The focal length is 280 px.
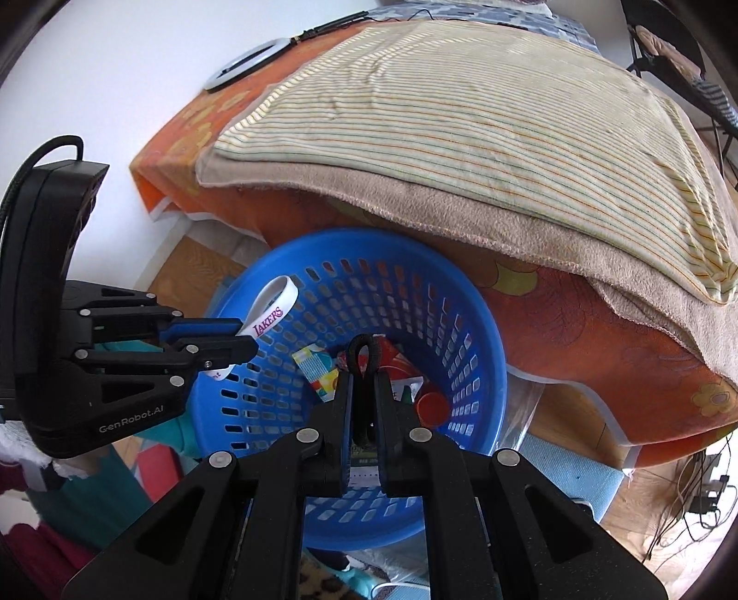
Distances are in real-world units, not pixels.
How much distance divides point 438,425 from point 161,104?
974 mm

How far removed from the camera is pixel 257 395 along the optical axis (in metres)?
0.289

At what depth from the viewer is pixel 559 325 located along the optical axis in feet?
0.560

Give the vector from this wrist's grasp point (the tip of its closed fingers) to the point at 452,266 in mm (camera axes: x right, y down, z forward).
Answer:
(63, -66, 66)

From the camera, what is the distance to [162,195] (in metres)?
0.608

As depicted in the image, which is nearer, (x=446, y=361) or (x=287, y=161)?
(x=287, y=161)

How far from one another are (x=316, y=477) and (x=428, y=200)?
154 millimetres

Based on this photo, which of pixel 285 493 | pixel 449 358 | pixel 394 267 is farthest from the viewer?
pixel 449 358

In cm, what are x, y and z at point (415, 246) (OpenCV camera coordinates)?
(3.9, -4.5, 20.6)

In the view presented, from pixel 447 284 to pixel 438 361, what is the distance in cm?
18.1

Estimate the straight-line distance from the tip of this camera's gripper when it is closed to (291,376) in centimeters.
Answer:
25.4

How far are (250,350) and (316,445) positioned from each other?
0.117 m

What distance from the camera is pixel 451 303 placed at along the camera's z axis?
8.56 inches

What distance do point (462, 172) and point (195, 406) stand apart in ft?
0.891

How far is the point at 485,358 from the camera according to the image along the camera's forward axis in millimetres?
175

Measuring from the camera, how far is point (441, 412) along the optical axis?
0.346 metres

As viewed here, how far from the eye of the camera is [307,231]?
284mm

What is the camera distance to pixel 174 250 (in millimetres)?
732

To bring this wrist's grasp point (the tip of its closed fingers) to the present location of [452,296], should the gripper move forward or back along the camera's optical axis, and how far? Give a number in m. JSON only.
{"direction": "forward", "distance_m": 0.078}

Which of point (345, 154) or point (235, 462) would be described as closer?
point (235, 462)

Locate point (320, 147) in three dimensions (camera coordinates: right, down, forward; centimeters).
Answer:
(-3.4, -12.6, 19.8)

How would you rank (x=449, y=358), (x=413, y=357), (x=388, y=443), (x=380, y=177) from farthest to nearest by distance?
(x=413, y=357), (x=449, y=358), (x=380, y=177), (x=388, y=443)

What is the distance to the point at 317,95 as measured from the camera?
243mm

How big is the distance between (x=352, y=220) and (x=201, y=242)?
2.168 feet

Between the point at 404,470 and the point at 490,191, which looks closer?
the point at 404,470

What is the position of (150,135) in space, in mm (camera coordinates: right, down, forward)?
(-584, -470, 505)

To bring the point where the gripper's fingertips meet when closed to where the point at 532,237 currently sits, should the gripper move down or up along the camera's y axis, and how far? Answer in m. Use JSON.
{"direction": "up", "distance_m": 0.075}
